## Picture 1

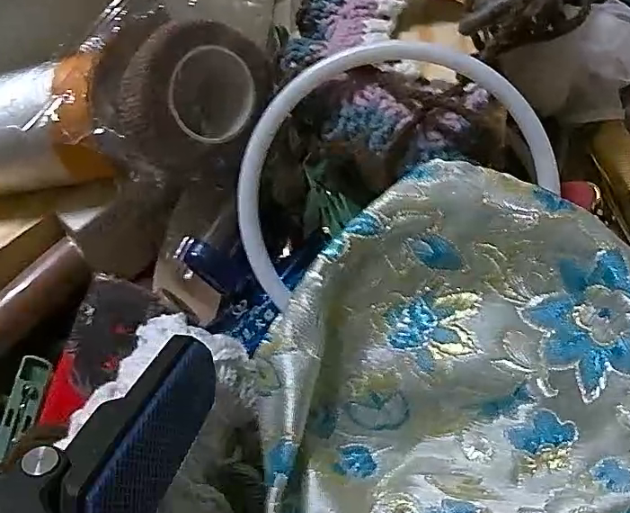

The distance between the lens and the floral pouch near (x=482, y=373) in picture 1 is 0.106 metres.
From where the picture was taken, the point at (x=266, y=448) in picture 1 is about 0.109 metres away.
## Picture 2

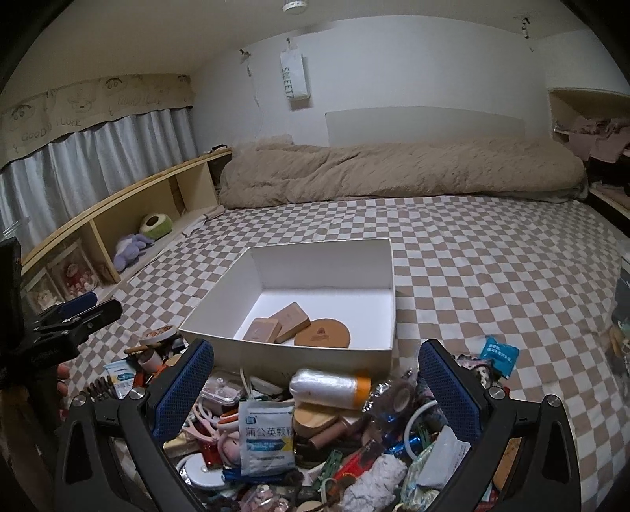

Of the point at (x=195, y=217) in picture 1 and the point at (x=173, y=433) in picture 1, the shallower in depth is the point at (x=173, y=433) in picture 1.
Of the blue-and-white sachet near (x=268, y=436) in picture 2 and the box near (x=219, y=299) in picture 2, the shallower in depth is the blue-and-white sachet.
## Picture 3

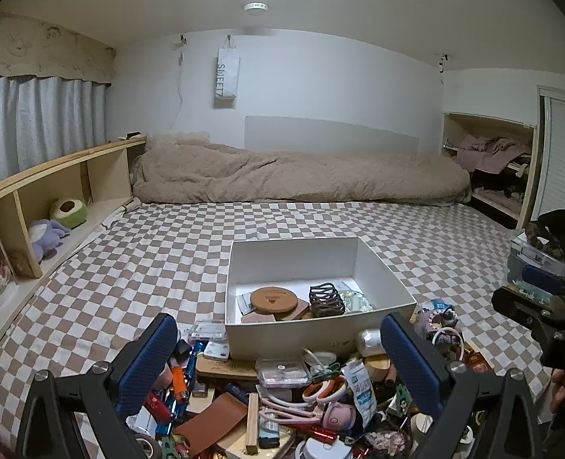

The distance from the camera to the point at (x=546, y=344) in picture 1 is 0.103 metres.
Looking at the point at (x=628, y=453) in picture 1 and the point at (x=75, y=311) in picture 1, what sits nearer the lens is the point at (x=628, y=453) in picture 1.
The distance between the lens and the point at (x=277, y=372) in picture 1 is 0.111 metres.
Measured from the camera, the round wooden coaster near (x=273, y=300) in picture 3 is 0.467 metres away.
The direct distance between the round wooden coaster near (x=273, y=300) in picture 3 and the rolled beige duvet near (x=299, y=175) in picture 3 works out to 0.801 metres.
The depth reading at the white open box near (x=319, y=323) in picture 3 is 0.317 metres.
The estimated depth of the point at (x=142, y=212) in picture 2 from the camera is 0.928 metres.
